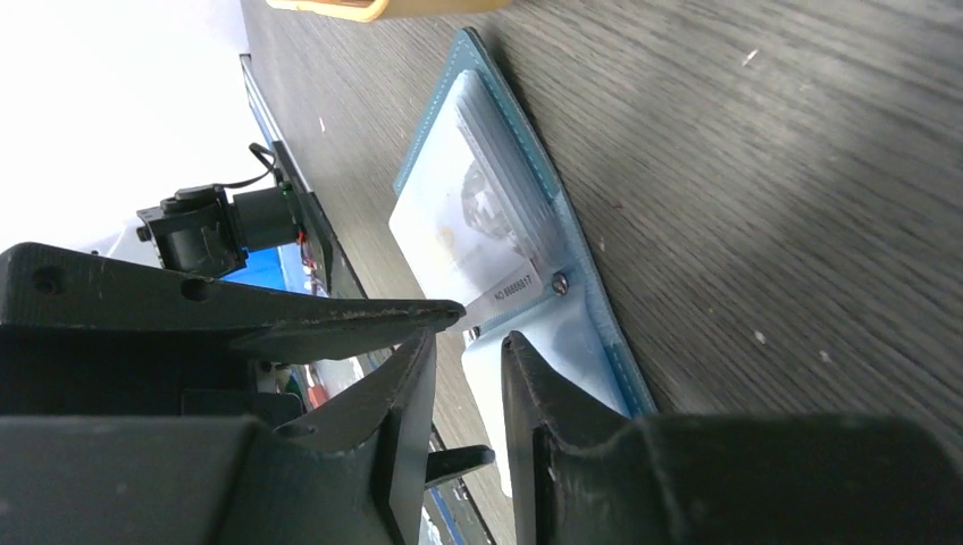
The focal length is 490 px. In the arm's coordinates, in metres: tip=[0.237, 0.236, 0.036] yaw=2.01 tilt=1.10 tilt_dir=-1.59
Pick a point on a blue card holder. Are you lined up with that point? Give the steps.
Blue card holder: at (529, 318)
Spot straight below the gripper: (544, 313)
Offset right in the image ≈ 0.005 m, after correcting for the viewing angle (in raw pixels, the point is left of the landing spot)
Offset up in the image ≈ 0.003 m
Image right, in the arm's axes = (cos(yaw), sin(yaw)) = (cos(2.01), sin(2.01)) = (-0.425, 0.905)
Image up, in the arm's axes = (-sin(yaw), cos(yaw)) = (-0.905, -0.425)
Move = offset right × image right + offset up × image up = 0.005 × (-0.425, 0.905) + 0.003 × (-0.905, -0.425) = (-0.005, 0.003) m
Goal = tip + move = (0.237, 0.236) + (-0.005, 0.003) = (0.232, 0.239) m
Distance to move = √((-0.005)² + 0.003²) = 0.006 m
Lined up (within 0.02 m)? 0.006 < 0.02, so yes
